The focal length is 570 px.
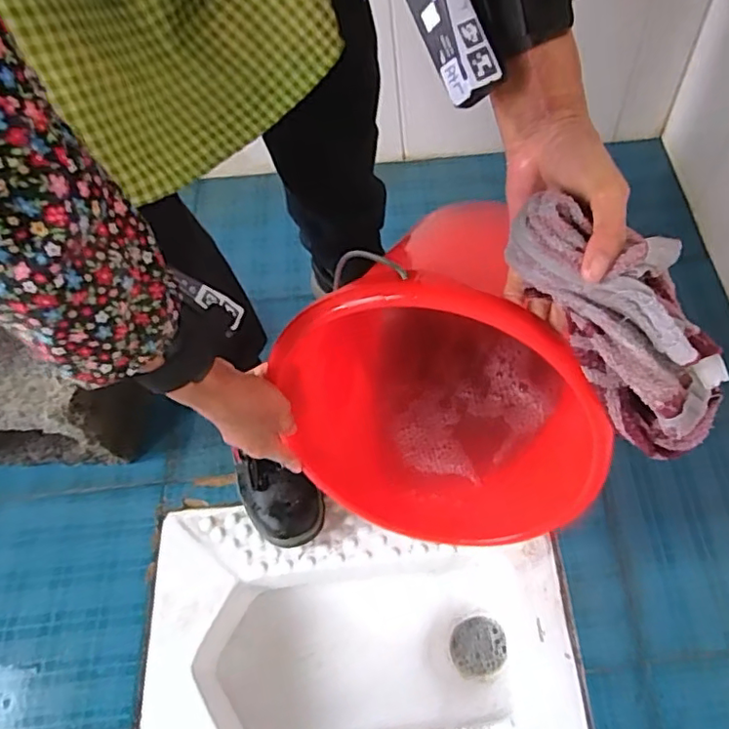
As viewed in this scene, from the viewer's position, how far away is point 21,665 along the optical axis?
0.706 metres

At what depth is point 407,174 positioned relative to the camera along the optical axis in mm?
1037

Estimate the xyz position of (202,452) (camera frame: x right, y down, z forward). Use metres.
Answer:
(-0.215, 0.126, 0.818)

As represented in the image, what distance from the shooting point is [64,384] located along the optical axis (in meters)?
0.724

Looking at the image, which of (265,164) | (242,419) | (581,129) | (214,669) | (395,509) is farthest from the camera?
(265,164)

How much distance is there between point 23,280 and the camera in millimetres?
312

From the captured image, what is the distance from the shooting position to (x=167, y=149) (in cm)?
48.8

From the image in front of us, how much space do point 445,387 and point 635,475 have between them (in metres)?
0.303

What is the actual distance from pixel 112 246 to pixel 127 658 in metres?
0.557

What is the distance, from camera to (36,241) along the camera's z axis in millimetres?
309

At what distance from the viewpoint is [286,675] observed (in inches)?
29.24

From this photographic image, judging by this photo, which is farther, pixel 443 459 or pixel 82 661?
pixel 82 661

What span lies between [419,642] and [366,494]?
1.075 ft

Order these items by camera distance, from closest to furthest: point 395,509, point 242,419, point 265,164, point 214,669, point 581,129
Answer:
point 581,129 < point 242,419 < point 395,509 < point 214,669 < point 265,164

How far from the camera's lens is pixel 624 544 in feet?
2.186

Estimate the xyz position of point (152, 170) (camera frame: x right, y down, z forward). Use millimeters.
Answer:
(-155, -144, 478)

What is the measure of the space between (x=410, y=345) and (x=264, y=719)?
0.503 meters

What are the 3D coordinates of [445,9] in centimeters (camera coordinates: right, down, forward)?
(4.7, -19.2, 32.4)

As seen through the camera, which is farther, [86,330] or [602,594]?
[602,594]

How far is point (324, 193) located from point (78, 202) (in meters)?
0.434

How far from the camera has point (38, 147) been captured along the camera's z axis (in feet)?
0.965

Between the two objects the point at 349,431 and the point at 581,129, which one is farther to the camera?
the point at 349,431

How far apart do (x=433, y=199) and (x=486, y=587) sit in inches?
25.45
